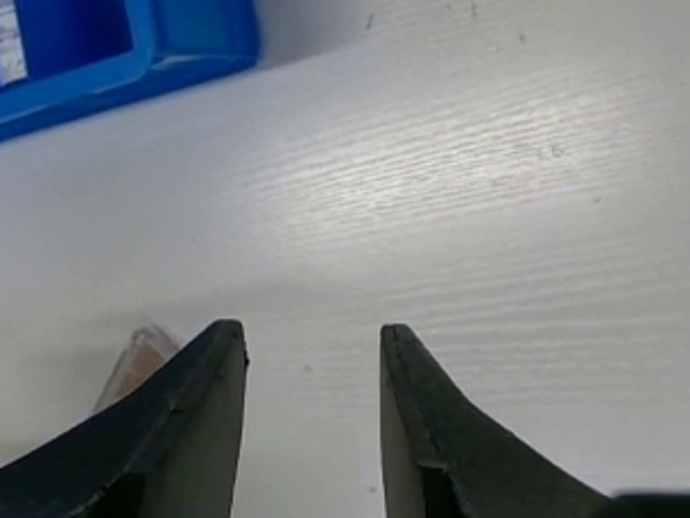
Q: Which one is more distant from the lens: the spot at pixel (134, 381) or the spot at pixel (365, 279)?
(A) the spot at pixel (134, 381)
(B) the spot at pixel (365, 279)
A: A
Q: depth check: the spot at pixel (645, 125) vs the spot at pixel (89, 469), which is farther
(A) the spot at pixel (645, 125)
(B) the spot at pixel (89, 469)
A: A
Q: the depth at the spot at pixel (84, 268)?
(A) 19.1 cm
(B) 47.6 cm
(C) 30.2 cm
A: B
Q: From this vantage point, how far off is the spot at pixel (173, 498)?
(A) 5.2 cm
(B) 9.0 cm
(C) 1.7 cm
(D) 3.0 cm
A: B
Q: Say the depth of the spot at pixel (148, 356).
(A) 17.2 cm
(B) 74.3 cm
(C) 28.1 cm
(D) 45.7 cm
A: D
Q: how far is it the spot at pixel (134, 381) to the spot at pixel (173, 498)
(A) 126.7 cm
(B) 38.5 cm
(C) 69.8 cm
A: B
